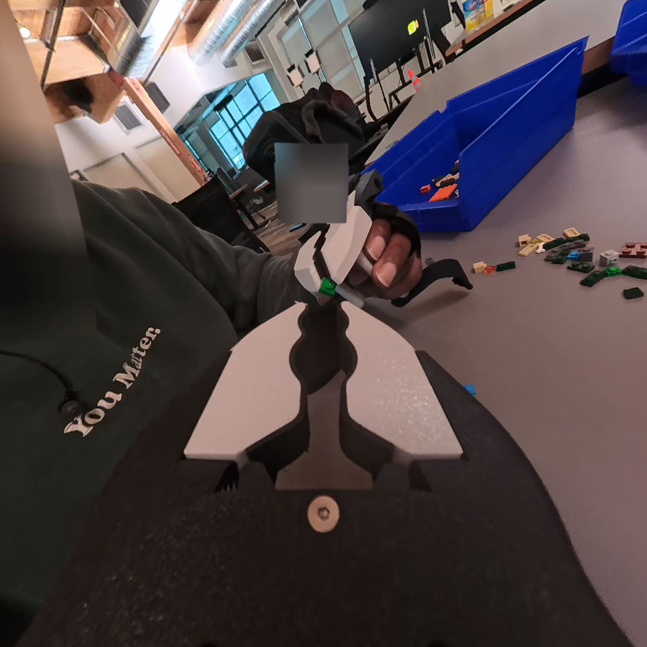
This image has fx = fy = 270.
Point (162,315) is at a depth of 30.3 cm.
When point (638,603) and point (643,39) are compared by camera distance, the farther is point (643,39).
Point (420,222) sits 38.9 cm from the camera.
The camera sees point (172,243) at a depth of 34.8 cm.
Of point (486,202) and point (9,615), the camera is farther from point (486,202).
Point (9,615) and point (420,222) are 52.0 cm apart.
